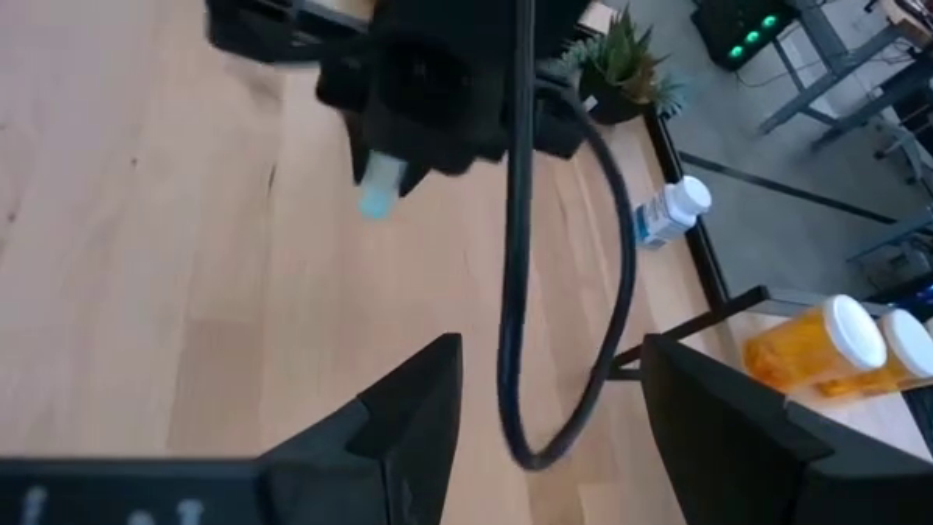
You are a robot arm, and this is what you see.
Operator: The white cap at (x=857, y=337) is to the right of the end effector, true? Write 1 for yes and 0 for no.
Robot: 1
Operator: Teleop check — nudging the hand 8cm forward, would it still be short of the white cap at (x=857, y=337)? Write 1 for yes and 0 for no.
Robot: 1
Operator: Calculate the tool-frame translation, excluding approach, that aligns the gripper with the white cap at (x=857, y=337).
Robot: right 19.8cm, down 7.9cm
